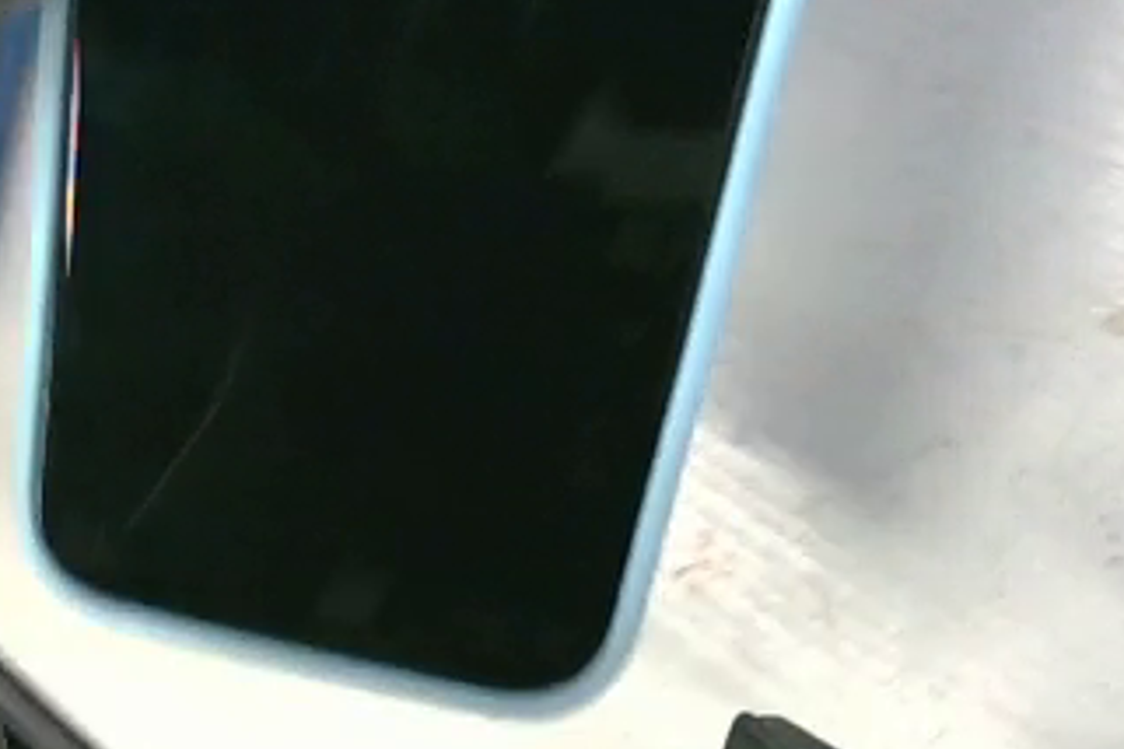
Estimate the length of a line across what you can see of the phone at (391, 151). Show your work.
Physical size: about 7.0 cm
Opposite edges: (69, 80), (711, 223)
Size in pixels = sqrt((711 - 69)^2 + (223 - 80)^2) = 658 px
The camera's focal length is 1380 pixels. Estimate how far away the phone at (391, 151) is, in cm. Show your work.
Depth = focal length * physical size / size in pixels = 1380 * 7.0 / 658 = 14.7 cm
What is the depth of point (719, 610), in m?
0.243
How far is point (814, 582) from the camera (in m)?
0.233
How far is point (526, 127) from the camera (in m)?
0.140
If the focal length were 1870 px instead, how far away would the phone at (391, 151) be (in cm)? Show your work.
Depth = focal length * physical size / size in pixels = 1870 * 7.0 / 658 = 19.9 cm
